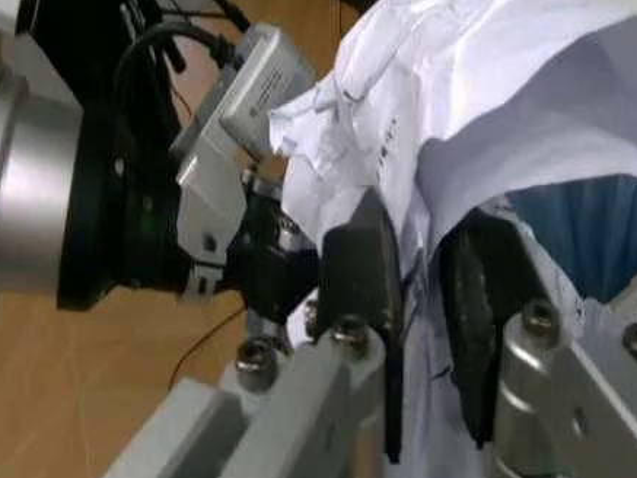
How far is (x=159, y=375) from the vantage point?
4.220 feet

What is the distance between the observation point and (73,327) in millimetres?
1548

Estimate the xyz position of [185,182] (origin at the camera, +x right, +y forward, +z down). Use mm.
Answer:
(-56, 208, -18)

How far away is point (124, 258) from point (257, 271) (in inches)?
2.19

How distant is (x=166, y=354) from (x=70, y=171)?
3.905ft

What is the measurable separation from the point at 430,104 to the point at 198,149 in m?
0.13

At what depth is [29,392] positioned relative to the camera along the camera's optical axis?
57.62 inches

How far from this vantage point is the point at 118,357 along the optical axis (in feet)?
4.55

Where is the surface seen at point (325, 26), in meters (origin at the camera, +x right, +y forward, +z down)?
(0.035, 1.949, -0.667)

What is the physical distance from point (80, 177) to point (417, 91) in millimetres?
142

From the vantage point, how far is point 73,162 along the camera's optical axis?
192mm

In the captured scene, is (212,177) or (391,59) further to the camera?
(212,177)

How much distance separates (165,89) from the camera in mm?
1085

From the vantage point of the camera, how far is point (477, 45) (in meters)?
0.11

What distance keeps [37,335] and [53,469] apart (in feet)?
1.50

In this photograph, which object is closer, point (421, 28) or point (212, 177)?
point (421, 28)

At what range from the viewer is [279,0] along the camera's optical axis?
2.32m

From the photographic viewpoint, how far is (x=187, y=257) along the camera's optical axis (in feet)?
0.70

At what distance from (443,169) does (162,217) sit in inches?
5.37

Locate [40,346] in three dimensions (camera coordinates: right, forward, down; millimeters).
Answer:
(-869, 1564, 250)
